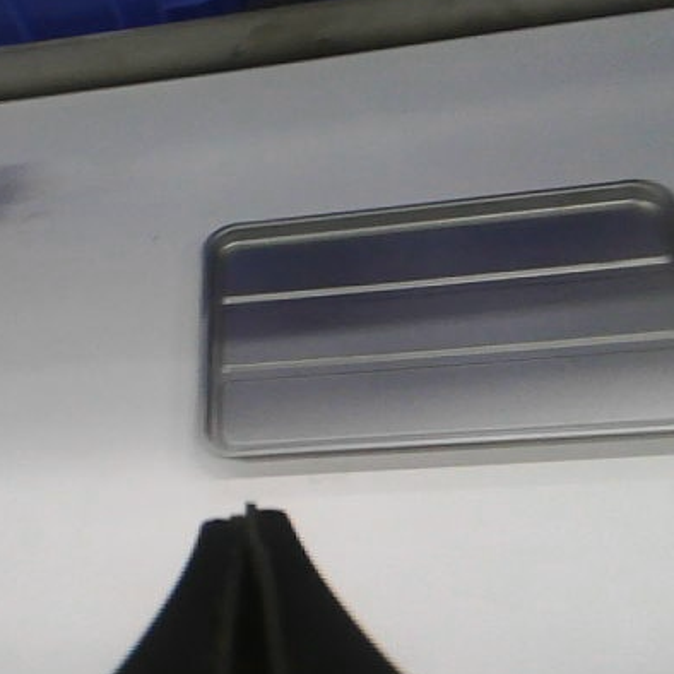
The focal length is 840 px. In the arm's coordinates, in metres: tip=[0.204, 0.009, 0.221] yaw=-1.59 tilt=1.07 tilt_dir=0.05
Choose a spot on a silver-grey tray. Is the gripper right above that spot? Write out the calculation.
Silver-grey tray: pixel (541, 315)
Spot straight below the gripper: below the image
Error right in the image ≈ 0.112 m
Error up in the image ≈ 0.215 m
Image right, in the arm's axes = (cos(yaw), sin(yaw)) = (cos(-1.59), sin(-1.59)) = (-0.019, -1.000)
Image up, in the arm's axes = (-sin(yaw), cos(yaw)) = (1.000, -0.019)
Move = error right × image right + error up × image up = 0.112 × (-0.019, -1.000) + 0.215 × (1.000, -0.019) = (0.213, -0.116) m
Target = tip + move = (0.204, 0.009) + (0.213, -0.116) = (0.417, -0.107) m
Length of the move = √(0.213² + (-0.116)²) = 0.243 m
Lined up (within 0.02 m)? 0.243 ≥ 0.02, so no
